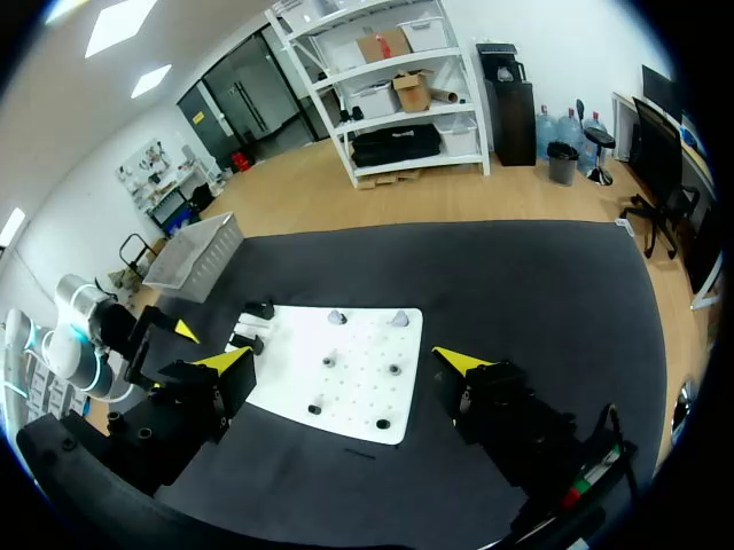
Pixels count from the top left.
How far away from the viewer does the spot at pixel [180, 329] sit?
1.0 ft

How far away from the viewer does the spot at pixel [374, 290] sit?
1.1 ft

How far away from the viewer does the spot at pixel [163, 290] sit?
1.7 ft

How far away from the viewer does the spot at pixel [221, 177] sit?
14.4 ft

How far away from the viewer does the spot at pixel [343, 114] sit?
5.5 ft

